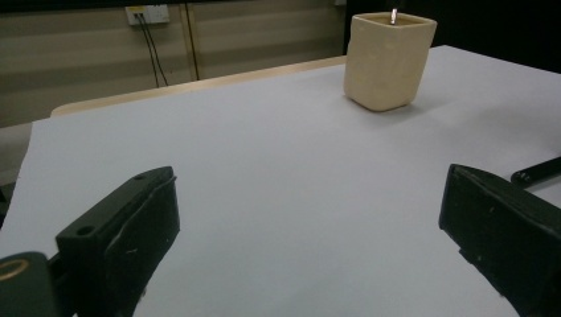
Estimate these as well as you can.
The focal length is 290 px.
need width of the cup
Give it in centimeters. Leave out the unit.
9.8
